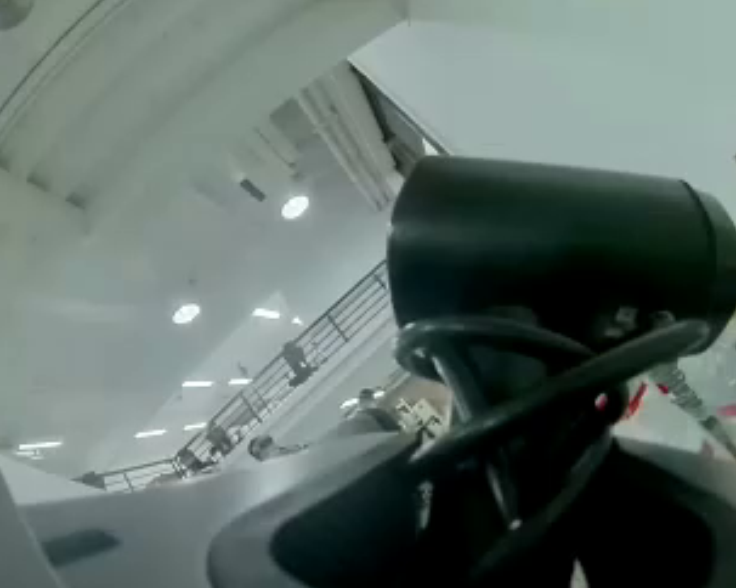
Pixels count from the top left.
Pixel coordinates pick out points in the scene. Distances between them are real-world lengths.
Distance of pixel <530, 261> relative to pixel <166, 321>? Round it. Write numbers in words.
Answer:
seven hundred sixty-four centimetres
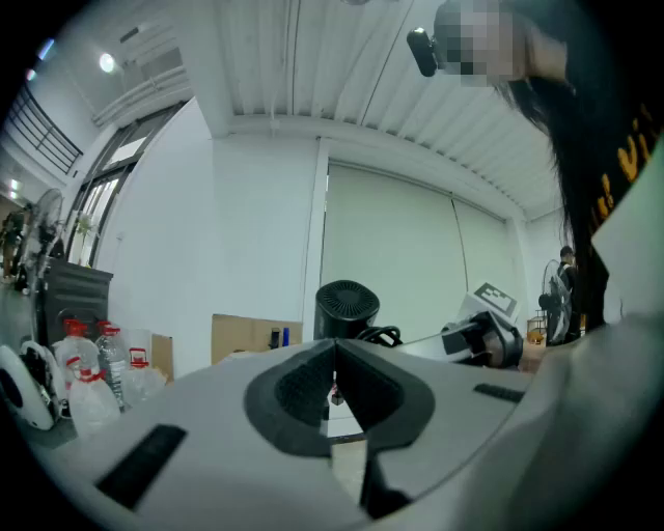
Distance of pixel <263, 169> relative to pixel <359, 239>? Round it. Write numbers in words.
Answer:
one hundred four centimetres
